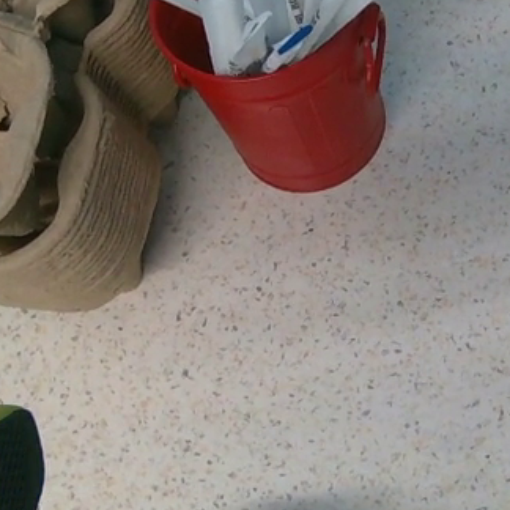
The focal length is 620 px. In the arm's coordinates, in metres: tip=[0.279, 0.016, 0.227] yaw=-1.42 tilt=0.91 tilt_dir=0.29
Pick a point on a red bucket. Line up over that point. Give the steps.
Red bucket: at (306, 121)
Spot straight below the gripper: (419, 473)
Error right in the image ≈ -0.038 m
Error up in the image ≈ 0.151 m
Image right, in the arm's axes = (cos(yaw), sin(yaw)) = (cos(-1.42), sin(-1.42)) = (0.150, -0.989)
Image up, in the arm's axes = (-sin(yaw), cos(yaw)) = (0.989, 0.150)
Move = error right × image right + error up × image up = -0.038 × (0.150, -0.989) + 0.151 × (0.989, 0.150) = (0.144, 0.060) m
Target = tip + move = (0.279, 0.016) + (0.144, 0.060) = (0.423, 0.076) m
Length of the move = √(0.144² + 0.060²) = 0.156 m
Lined up before the move (within 0.02 m)? 0.156 ≥ 0.02, so no
